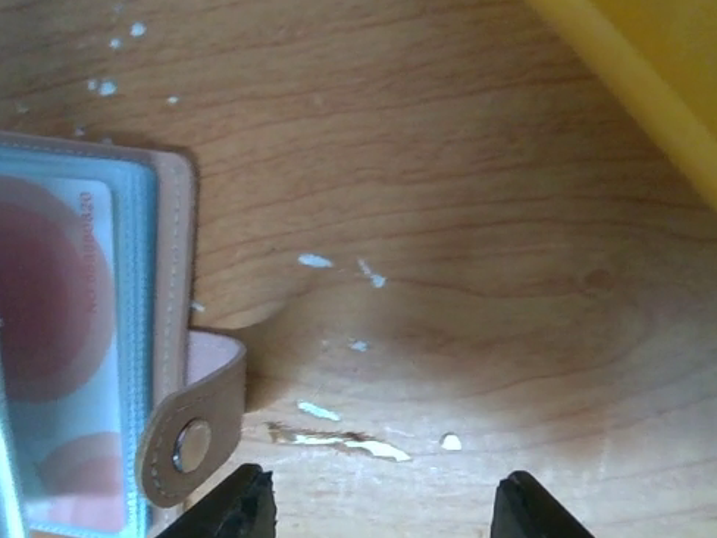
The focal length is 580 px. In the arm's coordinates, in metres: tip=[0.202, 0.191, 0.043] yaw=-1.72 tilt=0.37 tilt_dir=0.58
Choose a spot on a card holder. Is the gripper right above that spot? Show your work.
Card holder: pixel (174, 228)
Spot straight below the gripper: (430, 411)
Gap right in the picture: about -0.060 m
Gap up in the picture: about 0.041 m
Picture right, in the arm's axes = (cos(yaw), sin(yaw)) = (cos(-1.72), sin(-1.72)) = (-0.149, -0.989)
Picture up, in the arm's axes = (-sin(yaw), cos(yaw)) = (0.989, -0.149)
Move = gap right * picture right + gap up * picture up = -0.060 * (-0.149, -0.989) + 0.041 * (0.989, -0.149) = (0.049, 0.053) m
New position = tip + move = (0.202, 0.191) + (0.049, 0.053) = (0.251, 0.244) m
Distance to move = sqrt(0.049^2 + 0.053^2) = 0.072 m
Lined up (within 0.02 m)? 0.072 >= 0.02, so no
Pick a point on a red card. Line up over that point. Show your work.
Red card: pixel (60, 285)
Spot straight below the gripper: (430, 411)
Gap right in the picture: about -0.088 m
Gap up in the picture: about 0.027 m
Picture right, in the arm's axes = (cos(yaw), sin(yaw)) = (cos(-1.72), sin(-1.72)) = (-0.149, -0.989)
Picture up, in the arm's axes = (-sin(yaw), cos(yaw)) = (0.989, -0.149)
Move = gap right * picture right + gap up * picture up = -0.088 * (-0.149, -0.989) + 0.027 * (0.989, -0.149) = (0.040, 0.083) m
New position = tip + move = (0.202, 0.191) + (0.040, 0.083) = (0.242, 0.274) m
Distance to move = sqrt(0.040^2 + 0.083^2) = 0.092 m
Lined up before moving (within 0.02 m)? 0.092 >= 0.02, so no
